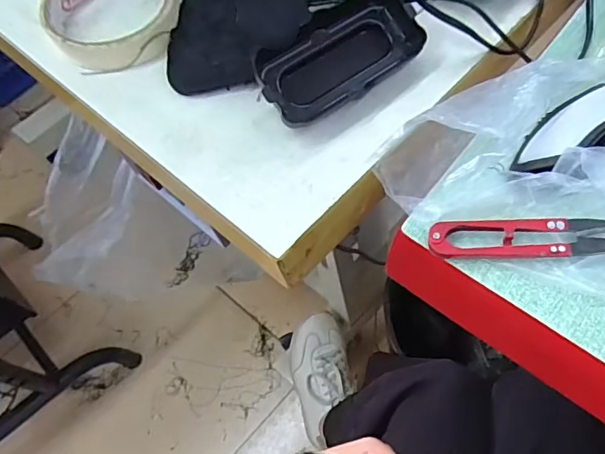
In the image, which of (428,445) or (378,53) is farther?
(428,445)

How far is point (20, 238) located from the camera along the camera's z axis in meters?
1.30

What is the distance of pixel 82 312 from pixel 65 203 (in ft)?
1.84

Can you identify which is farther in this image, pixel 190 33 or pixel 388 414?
pixel 388 414

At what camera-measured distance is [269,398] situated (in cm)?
102.6

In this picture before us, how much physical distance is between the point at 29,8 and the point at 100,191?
31.7 cm

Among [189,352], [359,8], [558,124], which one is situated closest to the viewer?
[558,124]

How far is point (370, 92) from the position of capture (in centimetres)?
33.8

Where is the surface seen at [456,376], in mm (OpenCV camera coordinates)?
(152, 146, 474)

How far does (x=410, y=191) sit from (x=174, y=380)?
89.5cm

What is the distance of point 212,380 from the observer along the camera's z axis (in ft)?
3.49

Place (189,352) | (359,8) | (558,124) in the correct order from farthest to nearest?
(189,352) → (359,8) → (558,124)

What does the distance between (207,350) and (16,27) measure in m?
0.79

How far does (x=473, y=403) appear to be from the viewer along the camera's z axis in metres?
0.45

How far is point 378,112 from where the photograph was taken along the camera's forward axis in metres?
0.33

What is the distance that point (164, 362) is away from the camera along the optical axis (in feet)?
3.59

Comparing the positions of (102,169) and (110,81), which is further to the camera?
(102,169)

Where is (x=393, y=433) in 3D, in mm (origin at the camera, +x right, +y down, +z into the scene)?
(87, 196, 464)

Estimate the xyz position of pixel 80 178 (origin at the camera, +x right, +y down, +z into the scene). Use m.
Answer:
(-0.260, -0.056, 0.683)

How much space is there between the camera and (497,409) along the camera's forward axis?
432 mm

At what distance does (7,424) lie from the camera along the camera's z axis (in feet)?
3.11

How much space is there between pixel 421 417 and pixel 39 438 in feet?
2.86

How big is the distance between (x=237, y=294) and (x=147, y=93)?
78.9cm
